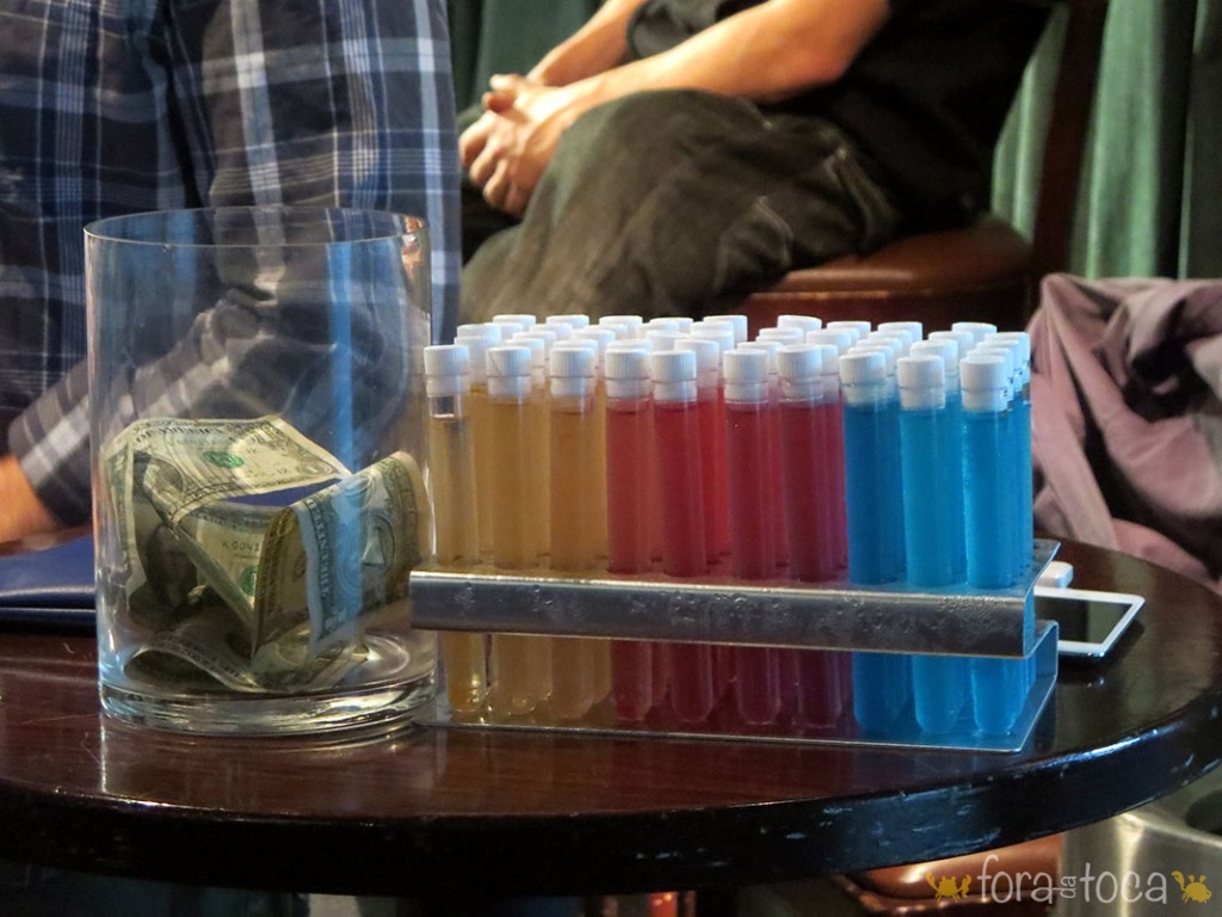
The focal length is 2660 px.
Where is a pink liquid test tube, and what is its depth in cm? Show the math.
Position in the image: (683, 515)
Edge pixels: (672, 350), (695, 724)
Apparent span = sqrt((695 - 672)^2 + (724 - 350)^2) = 375 px
Physical span ≈ 15.3 cm
Distance from the camera = focal length * physical span / apparent span = 2660 * 15.3 / 375 = 108.5 cm
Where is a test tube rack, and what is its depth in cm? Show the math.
Position in the image: (753, 627)
Edge pixels: (415, 617), (1056, 657)
Apparent span = sqrt((1056 - 415)^2 + (657 - 617)^2) = 642 px
Physical span ≈ 25.7 cm
Distance from the camera = focal length * physical span / apparent span = 2660 * 25.7 / 642 = 106.5 cm
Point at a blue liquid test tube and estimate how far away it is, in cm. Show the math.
Position in the image: (872, 522)
Edge pixels: (865, 354), (883, 731)
Apparent span = sqrt((883 - 865)^2 + (731 - 354)^2) = 377 px
Physical span ≈ 15.1 cm
Distance from the camera = focal length * physical span / apparent span = 2660 * 15.1 / 377 = 106.5 cm
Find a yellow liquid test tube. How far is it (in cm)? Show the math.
Position in the image: (513, 531)
Edge pixels: (506, 349), (520, 715)
Apparent span = sqrt((520 - 506)^2 + (715 - 349)^2) = 366 px
Physical span ≈ 15.2 cm
Distance from the camera = focal length * physical span / apparent span = 2660 * 15.2 / 366 = 110.5 cm
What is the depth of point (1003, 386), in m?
1.061
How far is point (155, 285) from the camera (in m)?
1.102
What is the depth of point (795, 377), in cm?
107.0
